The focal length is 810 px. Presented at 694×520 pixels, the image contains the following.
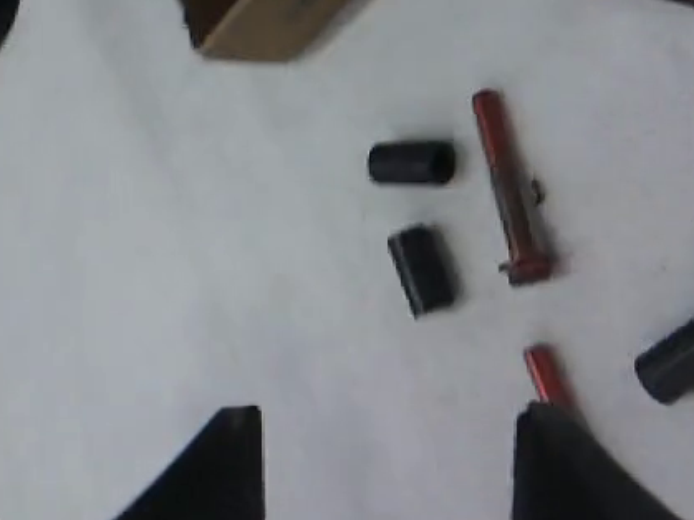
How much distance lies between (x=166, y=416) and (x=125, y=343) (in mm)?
59

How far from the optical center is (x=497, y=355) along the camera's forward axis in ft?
1.075

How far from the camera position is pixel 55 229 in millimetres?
596

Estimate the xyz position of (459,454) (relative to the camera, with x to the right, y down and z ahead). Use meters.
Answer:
(0.048, 0.083, 0.350)

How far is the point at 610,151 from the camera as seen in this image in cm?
28.1

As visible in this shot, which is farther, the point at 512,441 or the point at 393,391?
the point at 393,391

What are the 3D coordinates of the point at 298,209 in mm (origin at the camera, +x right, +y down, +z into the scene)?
(-24, -25, 405)

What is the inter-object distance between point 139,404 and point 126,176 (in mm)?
149

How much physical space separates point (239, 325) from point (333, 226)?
0.323 feet

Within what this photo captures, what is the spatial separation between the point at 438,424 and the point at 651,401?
0.102 meters

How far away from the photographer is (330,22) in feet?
1.160

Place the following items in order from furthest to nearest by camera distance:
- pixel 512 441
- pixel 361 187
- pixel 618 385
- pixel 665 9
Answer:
pixel 361 187
pixel 512 441
pixel 618 385
pixel 665 9

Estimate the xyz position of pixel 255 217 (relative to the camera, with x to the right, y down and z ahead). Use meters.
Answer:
(-0.048, -0.022, 0.431)

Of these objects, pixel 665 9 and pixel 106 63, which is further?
pixel 106 63

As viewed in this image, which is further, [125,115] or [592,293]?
[125,115]

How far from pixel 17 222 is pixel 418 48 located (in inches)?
16.49

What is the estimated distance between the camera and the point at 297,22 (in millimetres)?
336

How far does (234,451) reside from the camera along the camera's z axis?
10.2 centimetres

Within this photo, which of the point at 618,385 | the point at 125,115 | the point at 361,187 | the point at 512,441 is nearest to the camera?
the point at 618,385

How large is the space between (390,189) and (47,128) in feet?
1.077

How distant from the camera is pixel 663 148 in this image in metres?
0.267

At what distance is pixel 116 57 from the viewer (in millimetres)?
502

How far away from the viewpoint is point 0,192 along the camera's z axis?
65.4 centimetres
